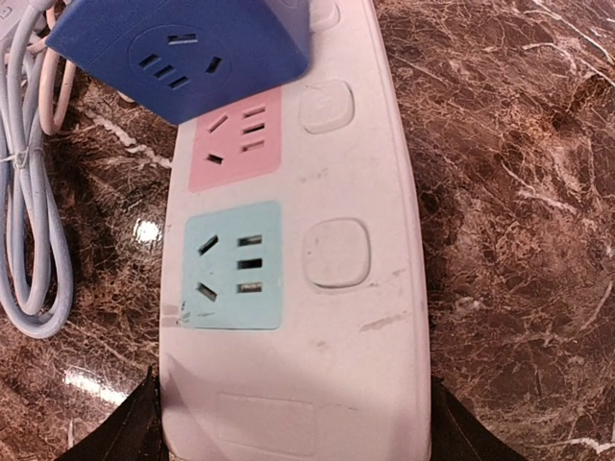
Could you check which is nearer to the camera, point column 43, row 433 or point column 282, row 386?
Point column 282, row 386.
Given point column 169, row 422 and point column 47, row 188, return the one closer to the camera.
Point column 169, row 422.
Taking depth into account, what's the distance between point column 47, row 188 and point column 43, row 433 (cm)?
~14.4 centimeters.
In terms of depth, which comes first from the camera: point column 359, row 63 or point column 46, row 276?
Point column 359, row 63.
